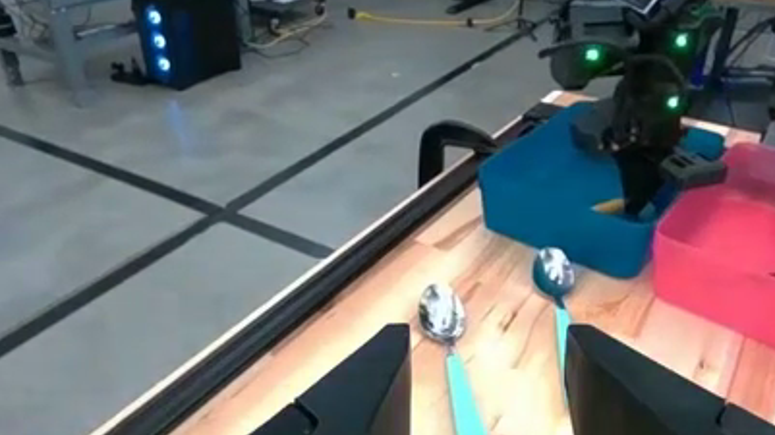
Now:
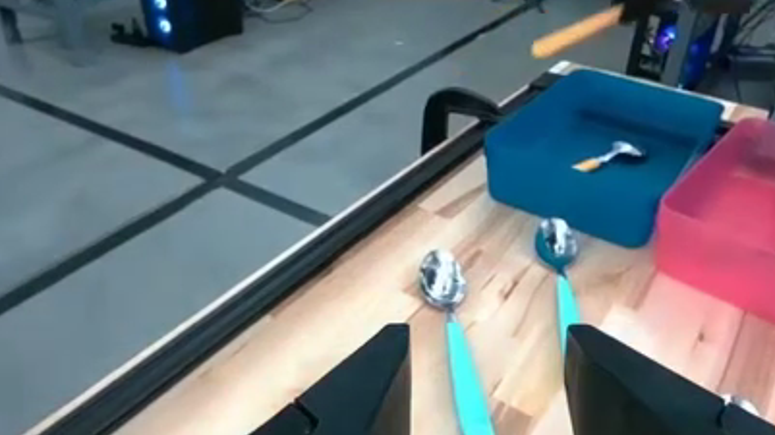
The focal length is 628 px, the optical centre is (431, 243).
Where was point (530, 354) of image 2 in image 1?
[531, 386]
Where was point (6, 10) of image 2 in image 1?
[8, 53]
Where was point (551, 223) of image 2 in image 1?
[548, 253]
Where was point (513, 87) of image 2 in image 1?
[507, 119]
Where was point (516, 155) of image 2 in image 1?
[511, 187]
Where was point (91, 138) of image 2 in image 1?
[92, 176]
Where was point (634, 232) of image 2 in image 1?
[631, 260]
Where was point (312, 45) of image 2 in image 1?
[309, 79]
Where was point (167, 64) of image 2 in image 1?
[166, 102]
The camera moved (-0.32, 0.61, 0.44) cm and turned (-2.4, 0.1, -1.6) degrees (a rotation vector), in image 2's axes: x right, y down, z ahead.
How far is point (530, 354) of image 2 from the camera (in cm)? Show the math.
Match in image 1: (531, 386)
Lens distortion: small
With the camera's turn undone = (531, 386) rotated by (2.4, -0.1, 1.6) degrees = (525, 361)
Shift in y = 361 − 354 = 7 px, too small to triangulate
Estimated depth ≈ 47.3 cm
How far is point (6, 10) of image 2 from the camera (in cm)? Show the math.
Match in image 1: (8, 53)
Lens distortion: small
With the camera's turn undone = (8, 53) rotated by (2.4, -0.1, 1.6) degrees = (6, 12)
Shift in y = 12 − 10 = 2 px, too small to triangulate
Estimated depth ≈ 329.7 cm
